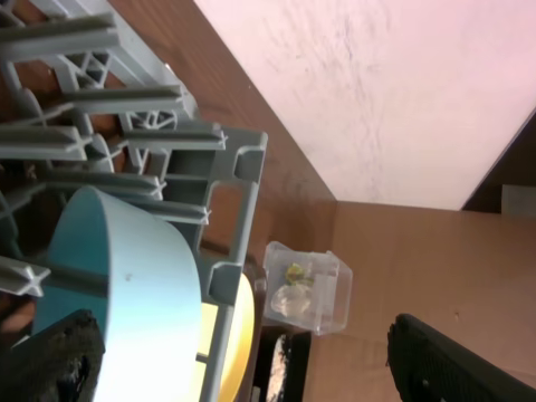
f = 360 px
Q: Are the gripper fingertips closer than 90 centimetres to the yellow plate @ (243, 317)?
[A] Yes
[B] No
A: A
